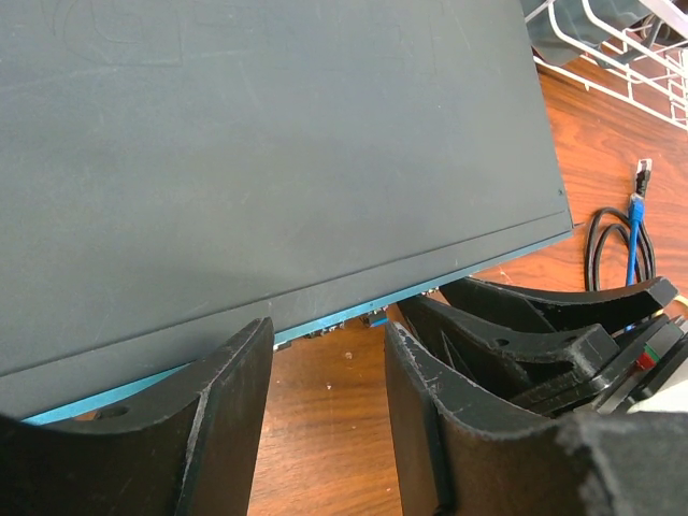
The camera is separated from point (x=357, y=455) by 0.247 m.
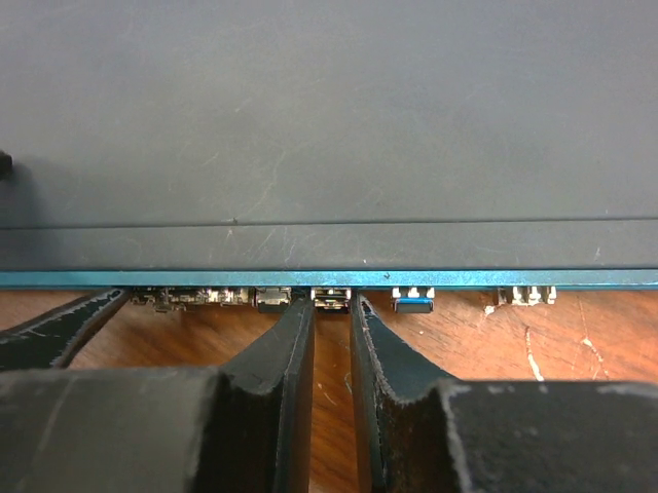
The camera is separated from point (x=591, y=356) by 0.158 m.
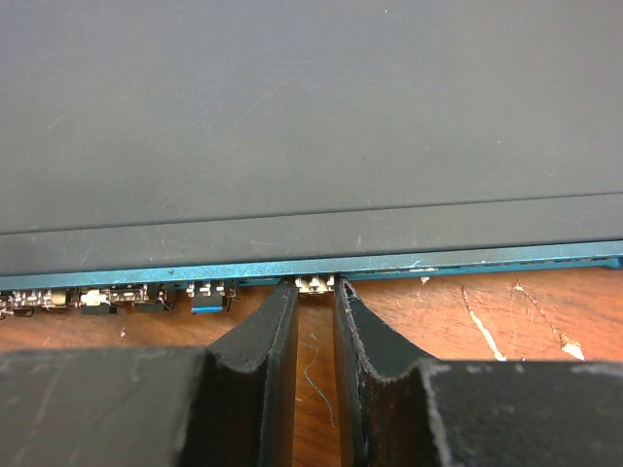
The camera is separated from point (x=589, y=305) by 0.157 m.
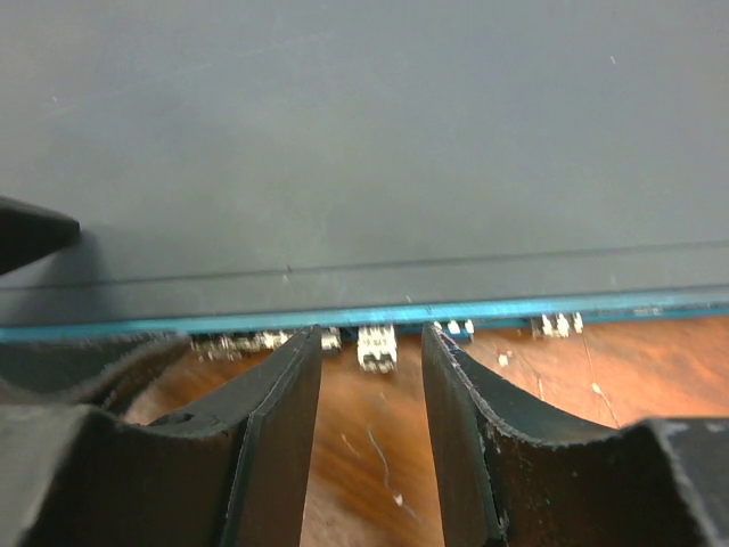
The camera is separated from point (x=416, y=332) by 0.200 m.
